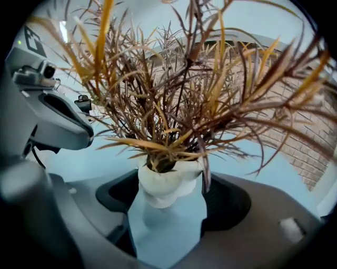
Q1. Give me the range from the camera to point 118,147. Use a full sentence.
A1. The estimated depth of point 118,147 from the camera is 21.7 cm.

